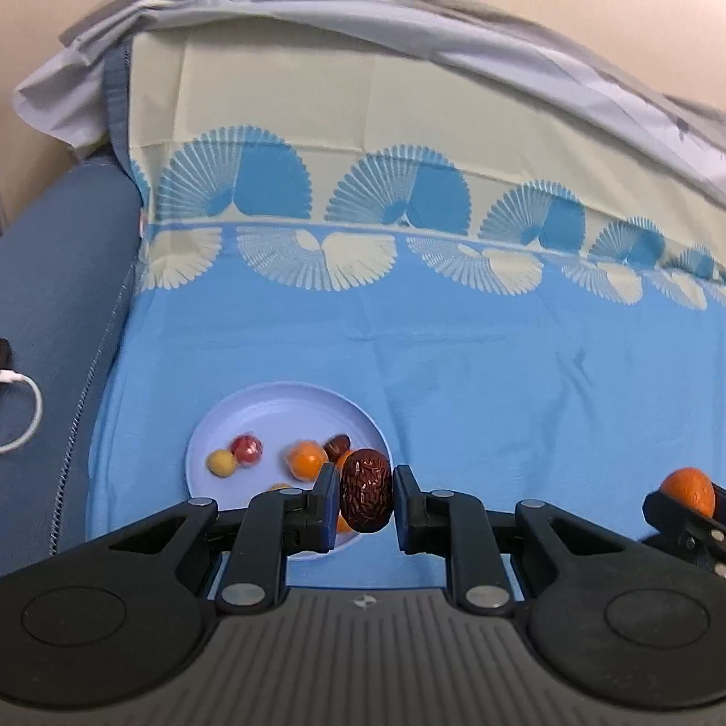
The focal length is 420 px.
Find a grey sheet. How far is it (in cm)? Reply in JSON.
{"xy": [444, 39], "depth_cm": 51.1}
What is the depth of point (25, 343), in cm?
28.1
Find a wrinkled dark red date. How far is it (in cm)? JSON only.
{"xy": [367, 497], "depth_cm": 13.4}
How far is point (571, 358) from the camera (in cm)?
59.5
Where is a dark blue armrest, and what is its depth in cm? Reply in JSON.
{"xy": [34, 313], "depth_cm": 30.6}
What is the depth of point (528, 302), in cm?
67.6
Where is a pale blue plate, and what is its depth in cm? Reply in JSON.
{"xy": [269, 408], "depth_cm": 44.1}
